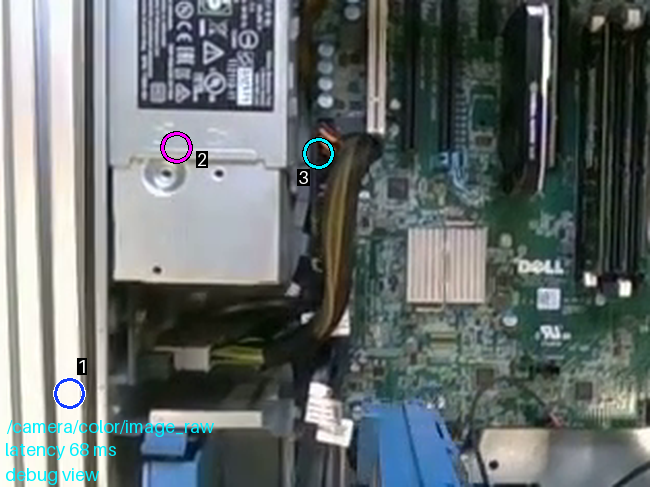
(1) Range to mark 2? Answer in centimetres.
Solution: around 31 cm
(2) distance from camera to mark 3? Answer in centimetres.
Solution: around 43 cm
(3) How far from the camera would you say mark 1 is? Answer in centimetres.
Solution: around 48 cm
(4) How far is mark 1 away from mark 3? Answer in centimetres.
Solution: around 20 cm
